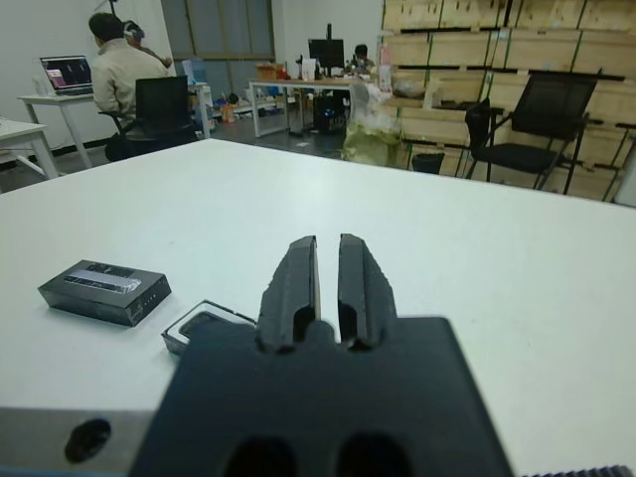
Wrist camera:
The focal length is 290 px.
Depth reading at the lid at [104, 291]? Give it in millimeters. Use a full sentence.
The distance between the lens and the lid at [104, 291] is 287 millimeters.
